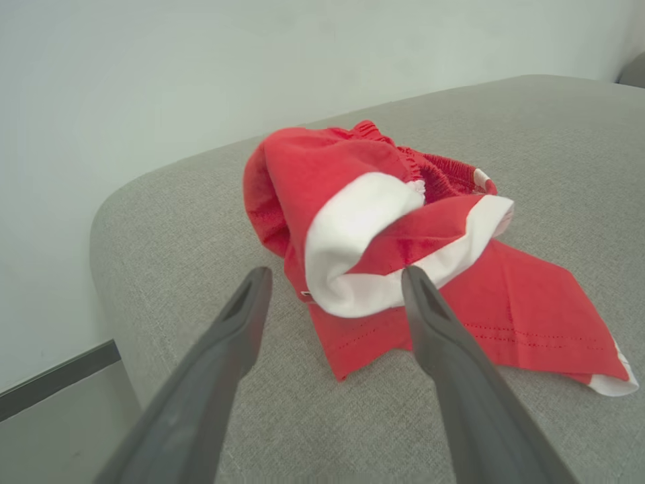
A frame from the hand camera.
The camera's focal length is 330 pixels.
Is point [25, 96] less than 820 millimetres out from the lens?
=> Yes
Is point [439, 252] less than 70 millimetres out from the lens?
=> No
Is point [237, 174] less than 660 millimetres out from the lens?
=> Yes
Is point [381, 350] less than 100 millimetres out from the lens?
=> No
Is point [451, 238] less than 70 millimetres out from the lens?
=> No
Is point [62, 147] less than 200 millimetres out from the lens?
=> No
